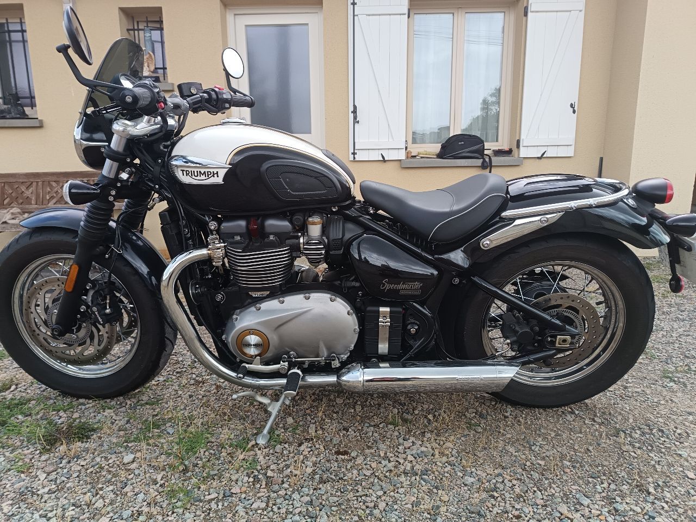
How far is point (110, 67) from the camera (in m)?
1.30
